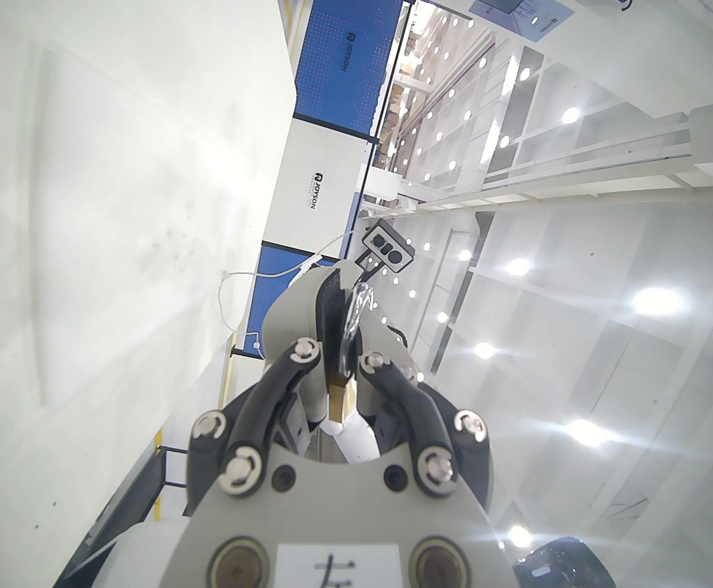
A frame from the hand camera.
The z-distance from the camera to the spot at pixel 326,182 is 295 cm.
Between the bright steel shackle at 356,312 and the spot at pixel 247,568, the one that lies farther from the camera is the bright steel shackle at 356,312.
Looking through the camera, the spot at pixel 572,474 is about 327 cm away.
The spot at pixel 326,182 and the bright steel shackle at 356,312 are 310 cm apart.
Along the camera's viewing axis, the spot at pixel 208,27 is 20 cm out.
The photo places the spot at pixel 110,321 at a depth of 20 cm.
